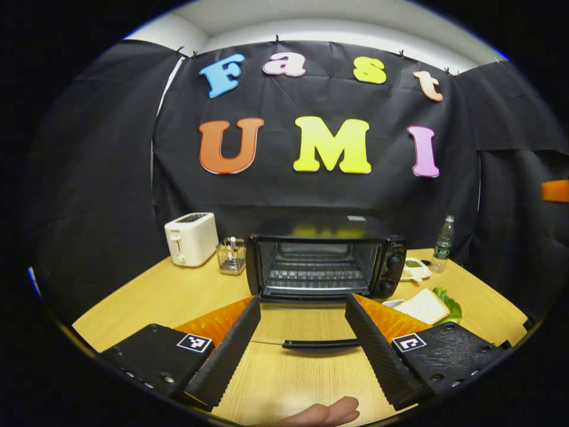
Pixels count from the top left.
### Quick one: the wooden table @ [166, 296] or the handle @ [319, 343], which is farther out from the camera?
wooden table

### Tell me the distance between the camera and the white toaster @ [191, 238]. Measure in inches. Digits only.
20.7

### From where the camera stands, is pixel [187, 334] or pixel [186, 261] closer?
pixel [187, 334]

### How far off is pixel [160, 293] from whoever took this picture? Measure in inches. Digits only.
15.4

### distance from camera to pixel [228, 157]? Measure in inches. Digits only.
29.8

